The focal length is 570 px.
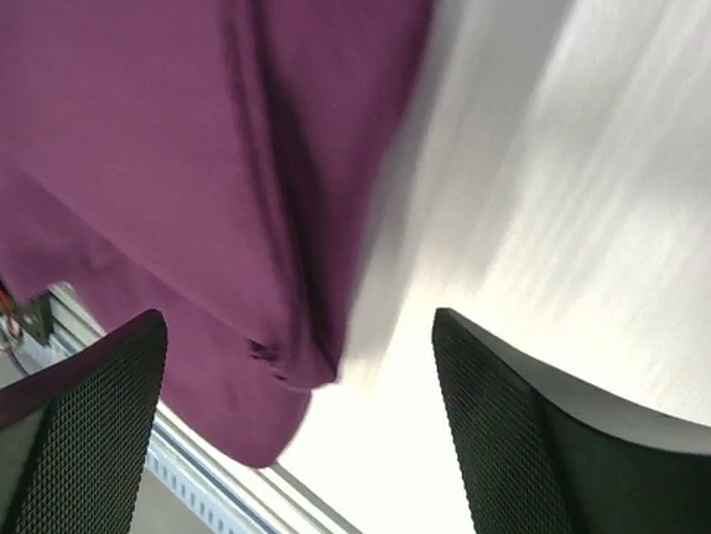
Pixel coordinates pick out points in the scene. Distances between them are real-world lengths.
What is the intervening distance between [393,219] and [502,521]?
0.143 m

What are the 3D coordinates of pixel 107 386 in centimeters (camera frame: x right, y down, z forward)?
(-4.6, 2.2, 10.2)

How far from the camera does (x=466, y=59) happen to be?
18.7 cm

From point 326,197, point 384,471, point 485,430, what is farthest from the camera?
point 384,471

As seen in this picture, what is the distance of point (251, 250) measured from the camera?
0.617 ft

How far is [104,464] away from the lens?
0.332 feet

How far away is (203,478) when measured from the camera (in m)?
0.446

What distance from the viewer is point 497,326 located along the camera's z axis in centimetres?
22.8

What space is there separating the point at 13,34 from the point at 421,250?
0.622 ft

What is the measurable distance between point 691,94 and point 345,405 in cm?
21.1

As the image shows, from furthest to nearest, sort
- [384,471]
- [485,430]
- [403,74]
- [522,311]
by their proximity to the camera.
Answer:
[384,471], [522,311], [403,74], [485,430]

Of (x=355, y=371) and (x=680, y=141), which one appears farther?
(x=355, y=371)

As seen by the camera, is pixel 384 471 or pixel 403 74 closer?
pixel 403 74

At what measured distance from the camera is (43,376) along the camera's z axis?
0.094 m

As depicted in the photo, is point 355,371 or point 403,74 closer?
point 403,74

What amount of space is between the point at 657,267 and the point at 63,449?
17.4cm

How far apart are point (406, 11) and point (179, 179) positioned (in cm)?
9.5

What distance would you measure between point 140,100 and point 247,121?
4.7 cm

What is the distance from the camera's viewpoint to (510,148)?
0.193 m

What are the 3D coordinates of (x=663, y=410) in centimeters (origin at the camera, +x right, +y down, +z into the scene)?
(10.5, 4.9, 20.6)

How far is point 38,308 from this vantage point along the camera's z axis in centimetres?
47.4

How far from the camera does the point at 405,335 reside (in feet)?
0.846

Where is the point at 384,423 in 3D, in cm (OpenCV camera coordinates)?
(1.4, 7.8, 29.2)
